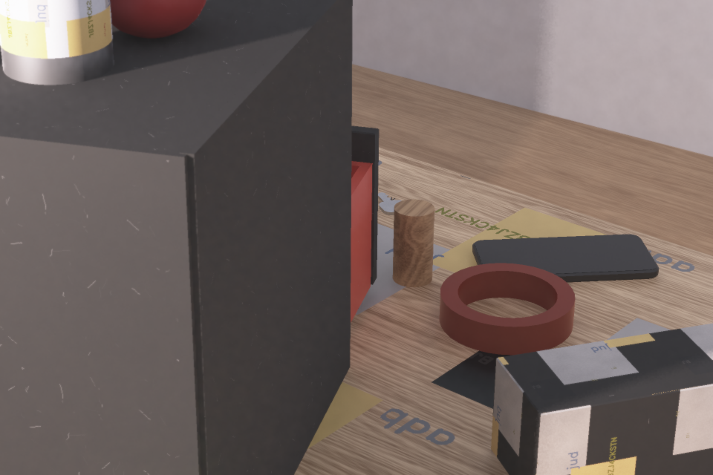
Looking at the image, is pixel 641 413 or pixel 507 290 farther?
pixel 507 290

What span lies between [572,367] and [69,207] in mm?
369

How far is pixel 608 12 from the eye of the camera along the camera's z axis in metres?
3.93

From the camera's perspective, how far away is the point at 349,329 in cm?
108.9

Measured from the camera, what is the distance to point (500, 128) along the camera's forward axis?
4.06 meters

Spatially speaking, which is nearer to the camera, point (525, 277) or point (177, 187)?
point (177, 187)

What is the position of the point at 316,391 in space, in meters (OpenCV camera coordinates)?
(-0.027, 0.103, 1.016)

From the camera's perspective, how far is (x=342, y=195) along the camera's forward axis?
1021 millimetres

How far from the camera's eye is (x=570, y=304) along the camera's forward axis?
1143mm

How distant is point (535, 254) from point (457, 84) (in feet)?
10.12

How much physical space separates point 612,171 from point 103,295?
3140mm

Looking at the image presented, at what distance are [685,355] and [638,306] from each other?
0.21 metres

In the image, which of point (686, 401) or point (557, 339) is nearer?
point (686, 401)

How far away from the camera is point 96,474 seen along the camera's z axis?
820mm

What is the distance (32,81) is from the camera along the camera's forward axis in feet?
2.65

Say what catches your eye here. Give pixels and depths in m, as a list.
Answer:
- phone [574, 256]: 1.251 m

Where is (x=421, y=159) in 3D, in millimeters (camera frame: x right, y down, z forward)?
(166, -200, 3865)

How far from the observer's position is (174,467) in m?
0.80
